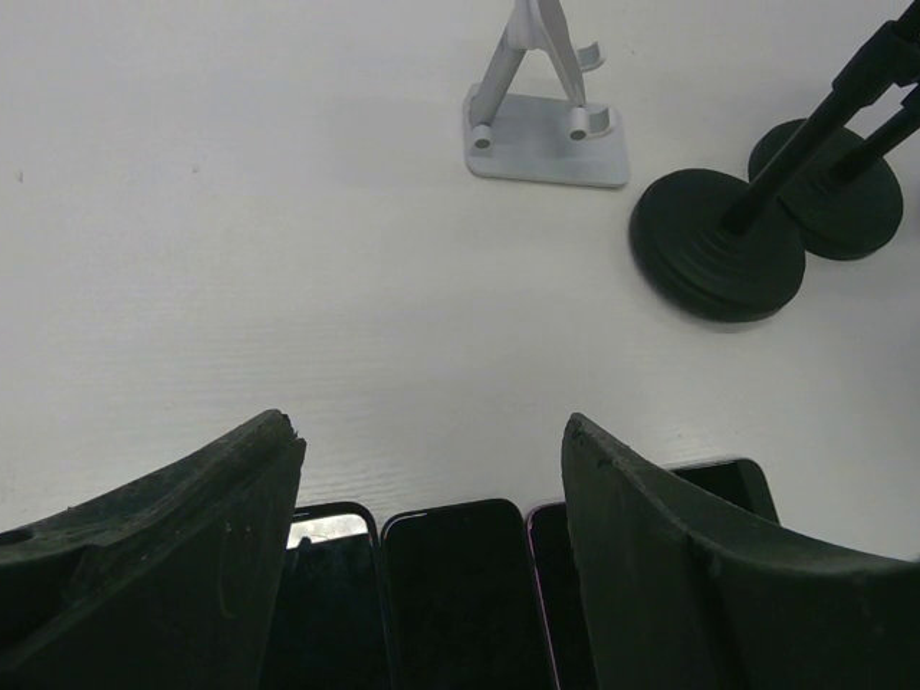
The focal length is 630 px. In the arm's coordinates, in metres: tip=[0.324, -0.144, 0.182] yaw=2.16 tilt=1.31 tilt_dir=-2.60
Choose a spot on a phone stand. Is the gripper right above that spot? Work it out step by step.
Phone stand: at (538, 140)
Going straight down, the gripper lands at: (377, 522)
Offset right in the image ≈ 0.090 m
Offset up in the image ≈ 0.244 m
Image right, in the arm's axes = (cos(yaw), sin(yaw)) = (cos(2.16), sin(2.16)) = (-0.556, 0.831)
Image up, in the arm's axes = (-sin(yaw), cos(yaw)) = (-0.831, -0.556)
Move = offset right · image right + offset up · image up = 0.090 · (-0.556, 0.831) + 0.244 · (-0.831, -0.556) = (-0.253, -0.061) m
New position = tip + move = (0.324, -0.144) + (-0.253, -0.061) = (0.071, -0.205) m
Distance to move = √((-0.253)² + (-0.061)²) = 0.260 m
Lined up (within 0.02 m)? 0.260 ≥ 0.02, so no
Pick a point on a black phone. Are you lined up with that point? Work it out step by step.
Black phone: at (732, 477)
Going straight down, the gripper lands at: (377, 522)
Offset right in the image ≈ 0.194 m
Offset up in the image ≈ 0.031 m
Image right, in the arm's axes = (cos(yaw), sin(yaw)) = (cos(2.16), sin(2.16)) = (-0.556, 0.831)
Image up, in the arm's axes = (-sin(yaw), cos(yaw)) = (-0.831, -0.556)
Move = offset right · image right + offset up · image up = 0.194 · (-0.556, 0.831) + 0.031 · (-0.831, -0.556) = (-0.134, 0.144) m
New position = tip + move = (0.324, -0.144) + (-0.134, 0.144) = (0.190, 0.000) m
Distance to move = √((-0.134)² + 0.144²) = 0.197 m
Lined up (within 0.02 m)? 0.197 ≥ 0.02, so no
